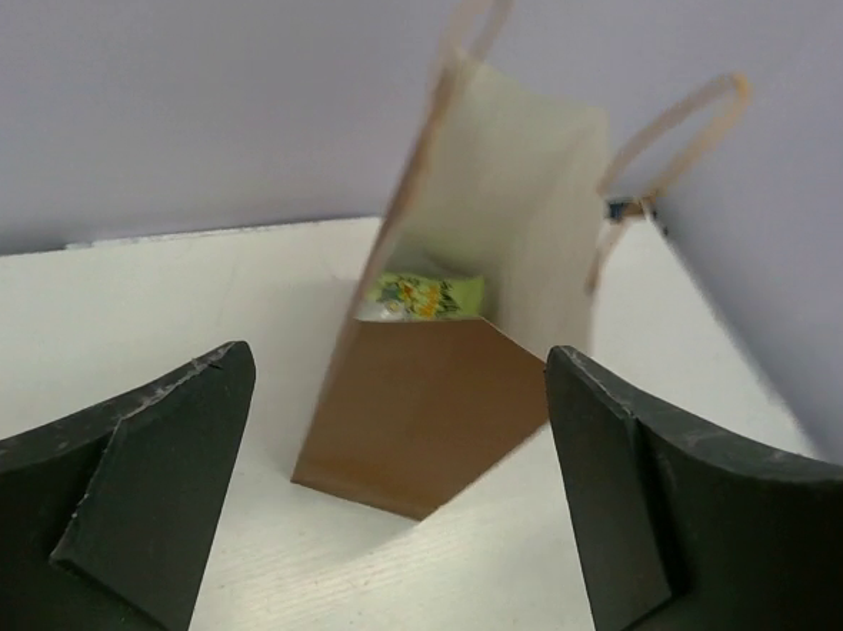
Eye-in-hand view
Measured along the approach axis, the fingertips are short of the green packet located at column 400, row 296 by 210 millimetres.
